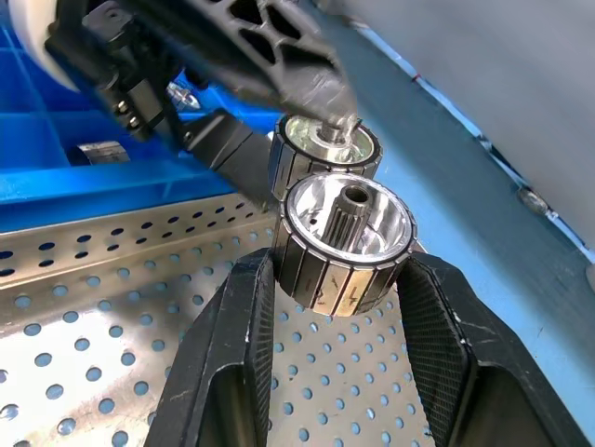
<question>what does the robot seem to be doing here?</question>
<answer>handling small metal cylindrical parts</answer>
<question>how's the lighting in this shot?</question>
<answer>bright, with some shiny reflections</answer>
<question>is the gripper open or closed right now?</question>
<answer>it's closed on a round metal part, with the fingers held apart by it.</answer>
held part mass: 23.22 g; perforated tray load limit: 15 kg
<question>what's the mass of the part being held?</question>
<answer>the held part has a mass of 23.22 g.</answer>
<question>What's the grasp width for the roller at x=343, y=244?</question>
<answer>approximately 0.032 m</answer>
